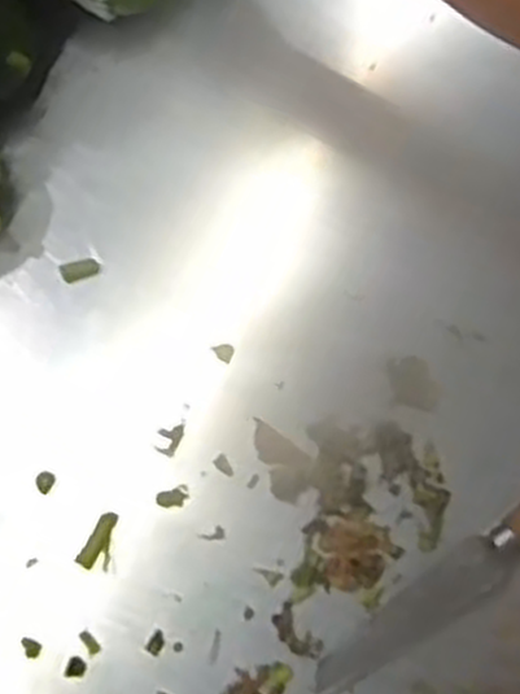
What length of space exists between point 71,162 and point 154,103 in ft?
0.200

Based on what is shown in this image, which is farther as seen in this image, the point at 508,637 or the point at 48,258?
the point at 48,258

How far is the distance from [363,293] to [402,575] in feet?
0.487

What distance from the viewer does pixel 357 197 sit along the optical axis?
1.910 ft

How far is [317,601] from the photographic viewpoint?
0.538 m

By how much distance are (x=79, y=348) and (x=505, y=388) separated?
0.764 ft

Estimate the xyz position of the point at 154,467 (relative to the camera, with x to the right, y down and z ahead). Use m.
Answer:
(-0.055, 0.063, 0.561)

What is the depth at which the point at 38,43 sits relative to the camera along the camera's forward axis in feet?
1.892

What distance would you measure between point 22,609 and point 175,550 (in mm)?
83

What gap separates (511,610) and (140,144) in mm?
326

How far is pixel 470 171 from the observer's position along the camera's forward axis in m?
0.584

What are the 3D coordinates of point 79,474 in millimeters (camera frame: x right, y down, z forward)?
(-95, 66, 563)

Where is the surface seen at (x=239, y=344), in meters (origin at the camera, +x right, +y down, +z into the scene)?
(-0.011, -0.002, 0.572)

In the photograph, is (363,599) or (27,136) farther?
(27,136)

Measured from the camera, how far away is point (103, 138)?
1.987 ft

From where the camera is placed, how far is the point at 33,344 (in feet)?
1.904

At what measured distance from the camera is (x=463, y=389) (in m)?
0.556

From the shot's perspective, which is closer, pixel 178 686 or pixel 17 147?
pixel 178 686

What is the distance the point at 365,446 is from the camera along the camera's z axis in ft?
1.809

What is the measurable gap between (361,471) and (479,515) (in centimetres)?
6.4

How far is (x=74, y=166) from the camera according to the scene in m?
0.603
